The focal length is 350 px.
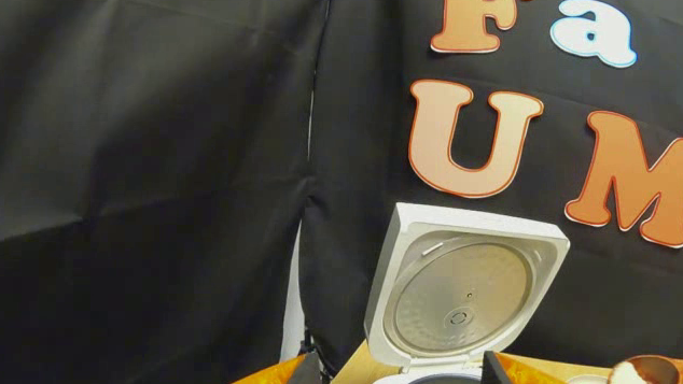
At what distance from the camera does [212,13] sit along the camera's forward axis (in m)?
0.56

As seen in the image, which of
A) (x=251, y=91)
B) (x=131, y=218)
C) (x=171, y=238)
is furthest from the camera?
(x=251, y=91)

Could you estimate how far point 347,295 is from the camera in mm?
1011

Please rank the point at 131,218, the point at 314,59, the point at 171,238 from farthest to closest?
the point at 314,59 → the point at 171,238 → the point at 131,218

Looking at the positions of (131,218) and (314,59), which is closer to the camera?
(131,218)

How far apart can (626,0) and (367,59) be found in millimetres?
779

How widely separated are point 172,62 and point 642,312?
119.9 cm

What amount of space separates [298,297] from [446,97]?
805 mm

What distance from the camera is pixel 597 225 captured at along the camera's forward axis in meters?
0.63

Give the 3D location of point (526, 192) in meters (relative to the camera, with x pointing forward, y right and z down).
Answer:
(0.721, 0.428, -0.006)

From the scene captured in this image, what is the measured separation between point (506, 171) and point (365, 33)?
60.4 centimetres

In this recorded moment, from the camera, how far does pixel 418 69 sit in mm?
852

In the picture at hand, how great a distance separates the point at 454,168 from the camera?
0.81 meters

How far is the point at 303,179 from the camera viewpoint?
99.6cm

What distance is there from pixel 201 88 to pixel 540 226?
0.61m

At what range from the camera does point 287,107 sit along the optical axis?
33.90 inches

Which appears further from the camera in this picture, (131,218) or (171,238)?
(171,238)

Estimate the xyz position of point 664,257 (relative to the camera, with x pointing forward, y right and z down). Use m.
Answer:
(0.541, 0.768, 0.163)

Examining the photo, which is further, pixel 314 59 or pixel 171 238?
pixel 314 59

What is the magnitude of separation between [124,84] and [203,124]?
193mm

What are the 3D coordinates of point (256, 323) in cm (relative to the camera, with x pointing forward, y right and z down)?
(85.8, -24.3, 39.7)

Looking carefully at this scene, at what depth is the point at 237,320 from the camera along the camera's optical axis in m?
0.78

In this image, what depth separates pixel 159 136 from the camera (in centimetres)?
51.8
